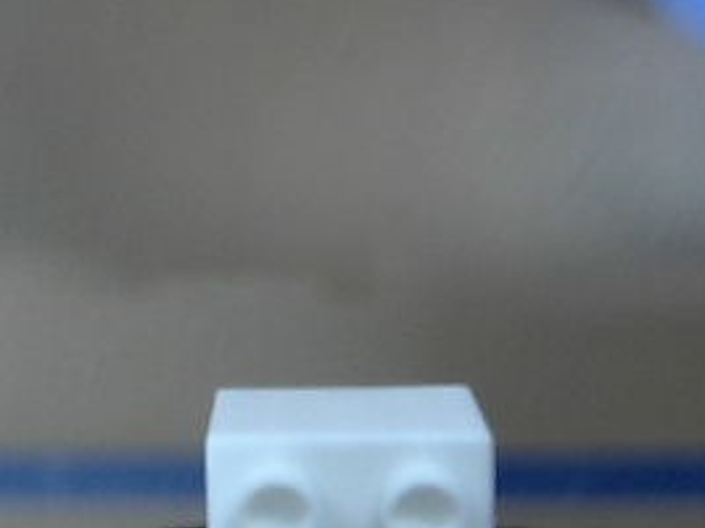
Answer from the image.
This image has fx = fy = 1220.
The camera sees the spot at pixel 143,347 at a depth of 25 centimetres.
The z-distance from the camera to the spot at pixel 458,479 is 15 centimetres.
Weighing the spot at pixel 677,254 against the spot at pixel 246,405 for camera distance, the nearer is the spot at pixel 246,405.
The distance between the lens and the spot at pixel 62,497 is 25 centimetres.
The spot at pixel 460,141 is at a depth of 24 centimetres.
The depth of the spot at pixel 283,352 is 25 centimetres.
The 3D distance between the spot at pixel 460,141 and the spot at pixel 62,497 comes to 11 centimetres.
Measured in 3D, the distance from the spot at pixel 246,405 to the spot at pixel 458,479 is 3 centimetres.
